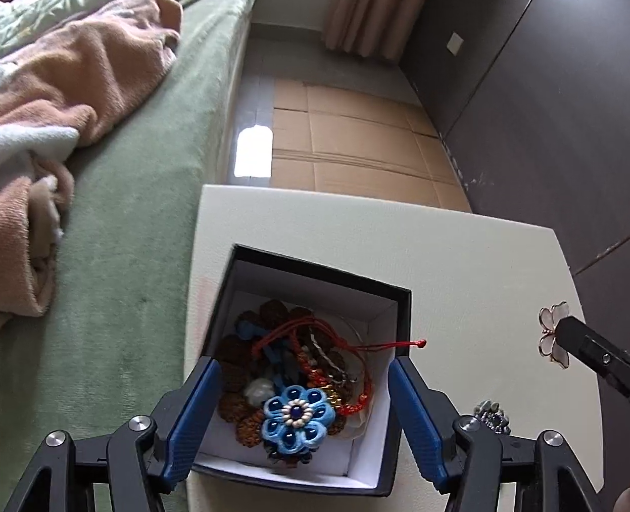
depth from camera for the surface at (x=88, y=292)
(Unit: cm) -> 17.9 centimeters
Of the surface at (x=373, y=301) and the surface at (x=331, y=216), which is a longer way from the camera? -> The surface at (x=331, y=216)
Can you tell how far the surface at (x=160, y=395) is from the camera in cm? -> 16.4 centimeters
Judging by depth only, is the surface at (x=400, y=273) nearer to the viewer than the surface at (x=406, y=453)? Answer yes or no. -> No
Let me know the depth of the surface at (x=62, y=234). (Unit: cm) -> 19.1 centimeters
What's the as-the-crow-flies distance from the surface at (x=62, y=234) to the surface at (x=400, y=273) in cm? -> 28.1 centimeters
